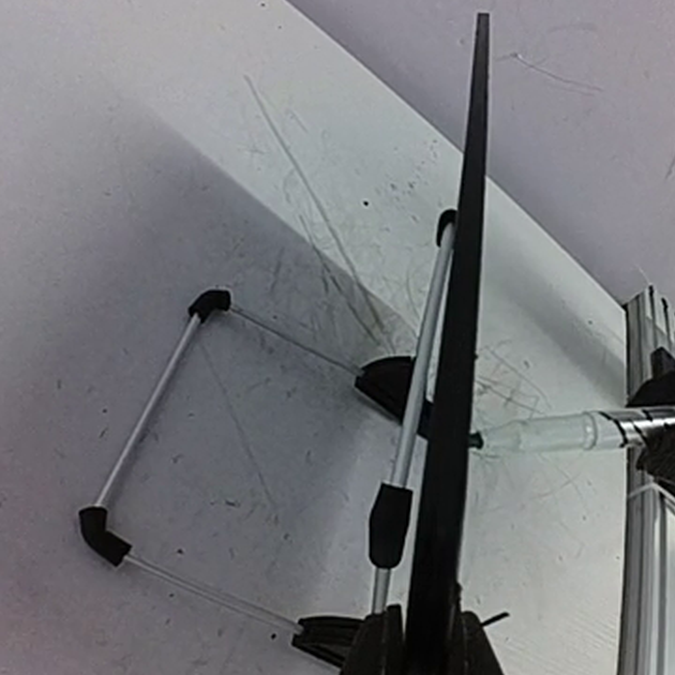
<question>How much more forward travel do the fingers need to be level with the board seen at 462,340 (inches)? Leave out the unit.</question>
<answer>1.2</answer>
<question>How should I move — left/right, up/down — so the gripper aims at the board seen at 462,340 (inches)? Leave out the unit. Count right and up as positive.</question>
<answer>0.2, 1.4</answer>
